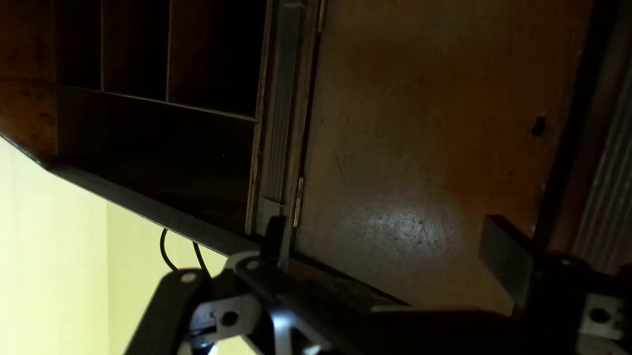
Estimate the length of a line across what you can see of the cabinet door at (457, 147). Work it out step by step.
True size ≈ 14.3 cm
Edges: (310, 128), (553, 160)
Size in the image = √((553 - 310)² + (160 - 128)²) = 245 px
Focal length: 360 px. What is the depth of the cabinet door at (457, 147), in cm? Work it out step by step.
Distance = focal length × true size / size in the image = 360 × 14.3 / 245 = 21.0 cm
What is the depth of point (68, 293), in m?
0.930
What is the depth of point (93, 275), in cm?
96.9
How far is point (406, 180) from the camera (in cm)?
21.4
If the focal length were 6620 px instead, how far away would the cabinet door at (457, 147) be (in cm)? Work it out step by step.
Distance = focal length × true size / size in the image = 6620 × 14.3 / 245 = 386.4 cm
